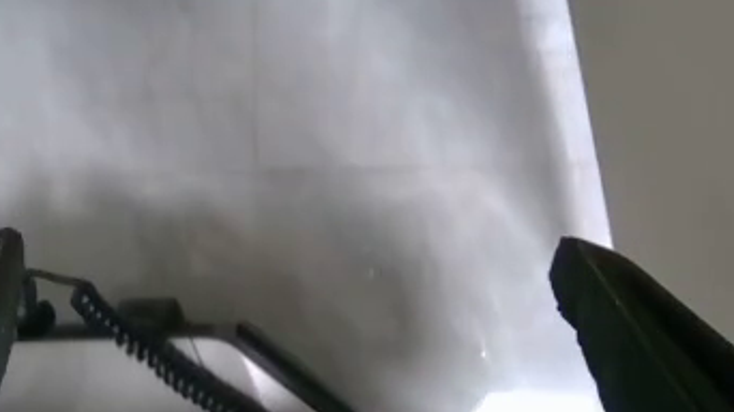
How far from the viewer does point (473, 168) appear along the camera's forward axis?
0.752m

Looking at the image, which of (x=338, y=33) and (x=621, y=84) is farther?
(x=338, y=33)

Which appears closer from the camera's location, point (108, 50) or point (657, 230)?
point (657, 230)

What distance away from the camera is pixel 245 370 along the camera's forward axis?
1.646 feet

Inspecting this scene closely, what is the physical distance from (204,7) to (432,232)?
33.5 cm

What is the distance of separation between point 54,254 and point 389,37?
0.431 meters

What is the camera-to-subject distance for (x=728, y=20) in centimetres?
36.8

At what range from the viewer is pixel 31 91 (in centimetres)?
73.9

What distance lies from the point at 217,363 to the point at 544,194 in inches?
15.78

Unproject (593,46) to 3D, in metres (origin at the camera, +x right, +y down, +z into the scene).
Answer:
(0.155, -0.111, 0.541)

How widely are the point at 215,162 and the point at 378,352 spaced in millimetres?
269

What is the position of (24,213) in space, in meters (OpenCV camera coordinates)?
(-0.383, 0.006, 0.742)

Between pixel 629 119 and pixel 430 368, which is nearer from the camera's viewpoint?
pixel 629 119

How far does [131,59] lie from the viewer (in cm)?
74.0

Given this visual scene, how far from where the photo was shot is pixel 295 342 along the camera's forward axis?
0.751 metres

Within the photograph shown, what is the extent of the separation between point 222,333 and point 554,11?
46.5 cm

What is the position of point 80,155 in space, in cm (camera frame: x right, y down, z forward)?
(-31.4, -5.7, 74.2)

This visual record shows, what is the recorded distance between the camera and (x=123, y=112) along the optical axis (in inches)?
29.21

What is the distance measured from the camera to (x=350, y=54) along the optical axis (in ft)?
2.445

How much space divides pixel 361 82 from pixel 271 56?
0.097 metres

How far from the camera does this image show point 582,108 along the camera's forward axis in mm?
749
